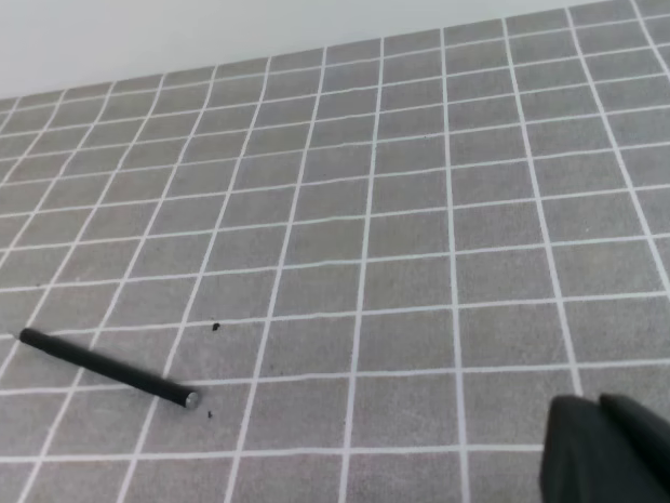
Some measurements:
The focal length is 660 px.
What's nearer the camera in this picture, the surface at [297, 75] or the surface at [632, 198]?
The surface at [632, 198].

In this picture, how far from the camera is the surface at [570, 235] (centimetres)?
36.5 cm.

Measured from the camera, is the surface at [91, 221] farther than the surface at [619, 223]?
Yes.

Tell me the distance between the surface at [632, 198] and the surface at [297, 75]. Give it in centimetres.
29.3 cm.

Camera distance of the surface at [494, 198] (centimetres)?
40.1 cm.

